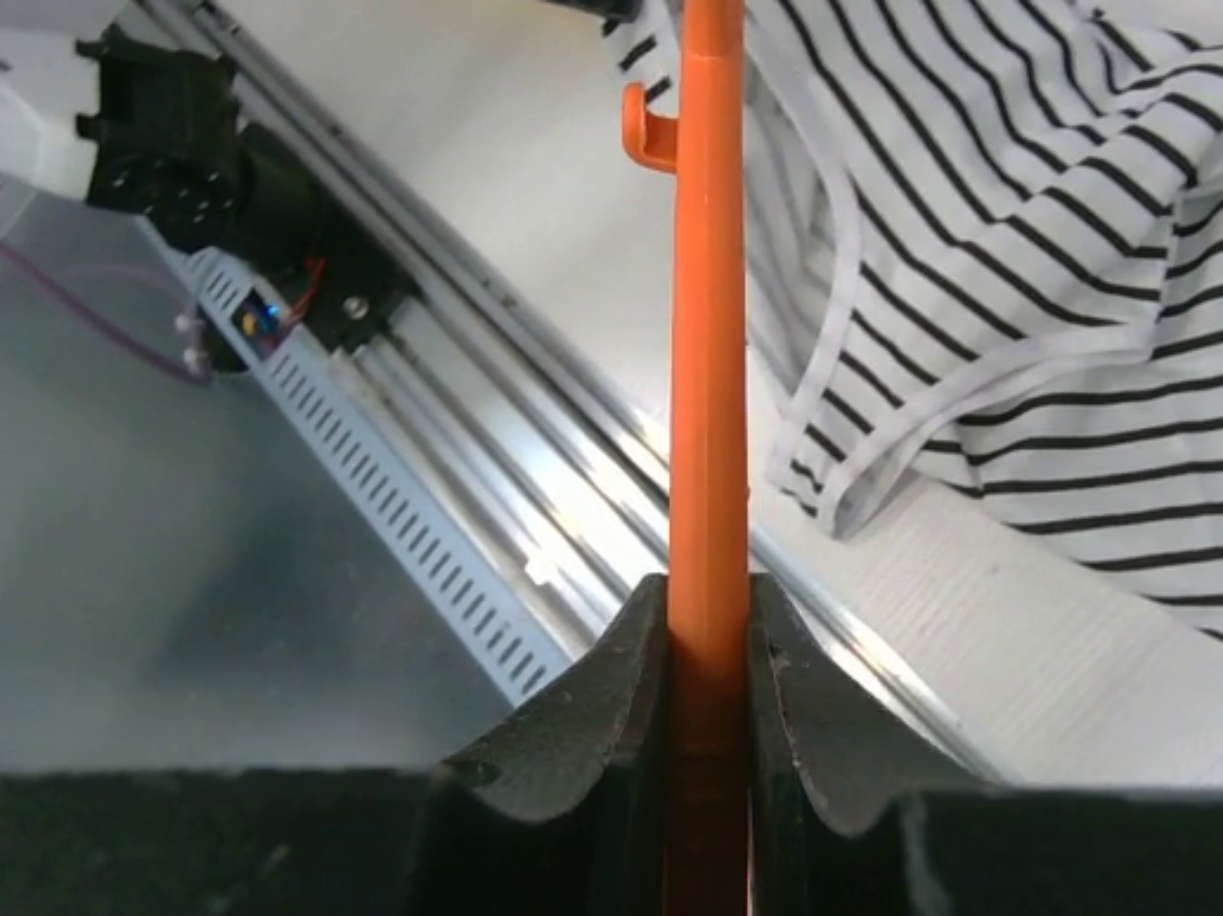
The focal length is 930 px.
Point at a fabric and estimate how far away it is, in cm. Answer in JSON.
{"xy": [1091, 273], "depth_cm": 38.4}
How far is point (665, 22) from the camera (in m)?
0.394
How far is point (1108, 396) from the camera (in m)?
0.405
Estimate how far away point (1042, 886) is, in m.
0.031
